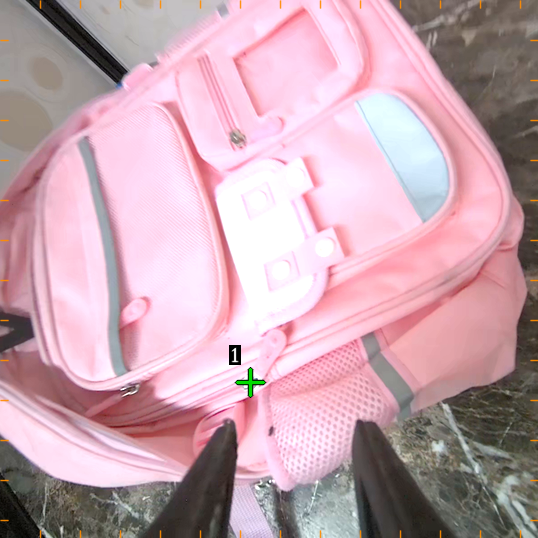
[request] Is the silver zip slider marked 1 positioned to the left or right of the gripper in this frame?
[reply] left
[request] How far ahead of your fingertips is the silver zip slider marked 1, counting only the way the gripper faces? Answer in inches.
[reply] 3.0
